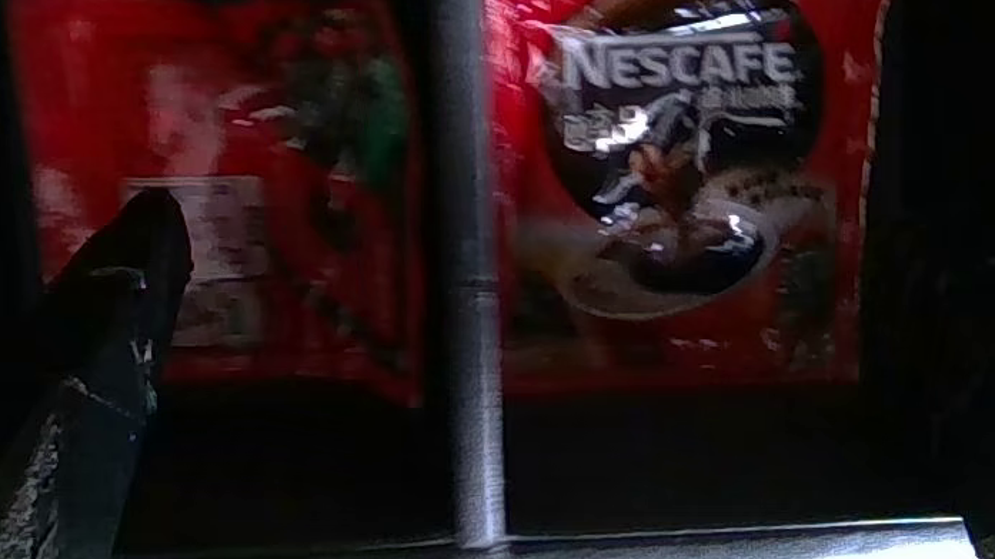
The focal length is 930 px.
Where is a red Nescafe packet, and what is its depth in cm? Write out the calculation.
Position in the image: (234, 106)
Endpoints: (212, 379), (217, 4)
Size in pixels = √((217 − 212)² + (379 − 4)²) = 375 px
Real size ≈ 5.9 cm
Depth = focal length × real size / size in pixels = 930 × 5.9 / 375 = 14.6 cm
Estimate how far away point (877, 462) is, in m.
0.122
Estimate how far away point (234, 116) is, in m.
0.141
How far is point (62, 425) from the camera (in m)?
0.086
